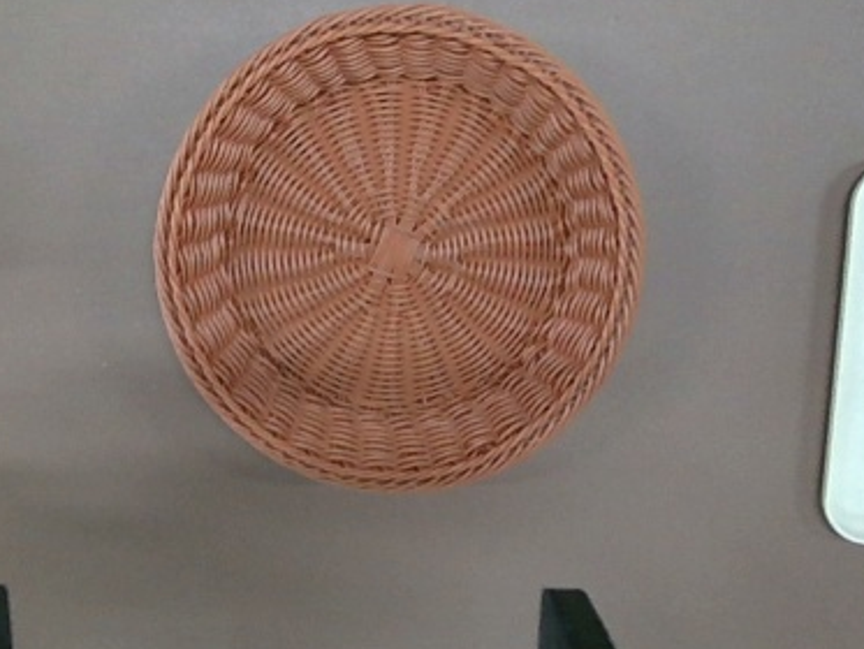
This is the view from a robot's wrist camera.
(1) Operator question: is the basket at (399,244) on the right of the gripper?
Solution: Yep.
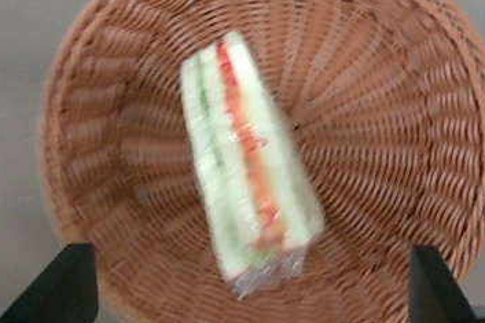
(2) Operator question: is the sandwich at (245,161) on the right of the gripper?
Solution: Nope.
